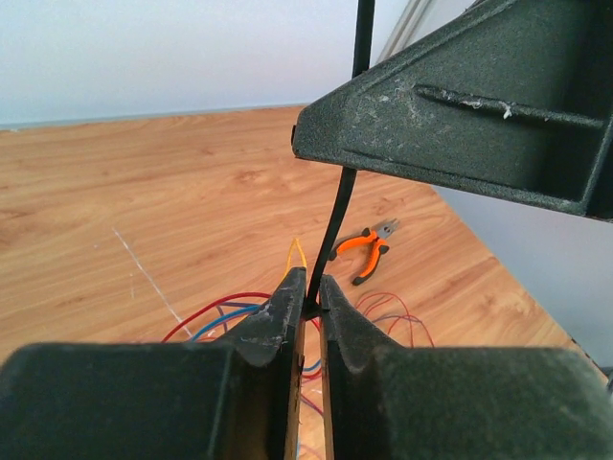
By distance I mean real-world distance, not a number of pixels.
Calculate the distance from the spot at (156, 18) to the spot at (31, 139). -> ~223 mm
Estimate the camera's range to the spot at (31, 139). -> ~467 mm
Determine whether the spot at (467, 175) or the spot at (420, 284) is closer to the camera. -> the spot at (467, 175)
